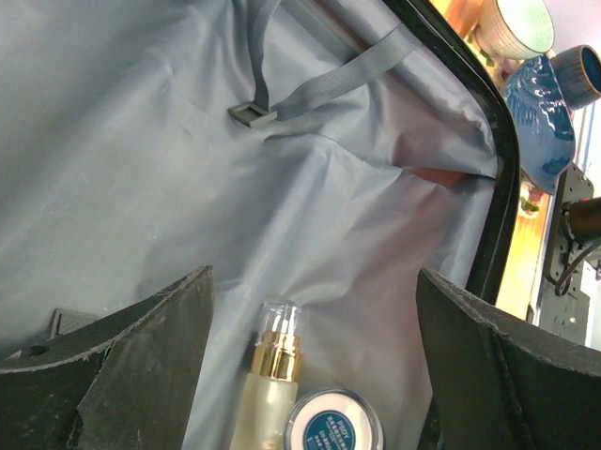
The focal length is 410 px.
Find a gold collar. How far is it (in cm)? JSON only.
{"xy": [276, 361], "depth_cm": 28.2}
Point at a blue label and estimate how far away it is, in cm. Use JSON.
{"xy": [335, 427], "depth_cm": 26.0}
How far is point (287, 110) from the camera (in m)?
0.34
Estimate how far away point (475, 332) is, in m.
0.09
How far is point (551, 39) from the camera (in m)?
0.52
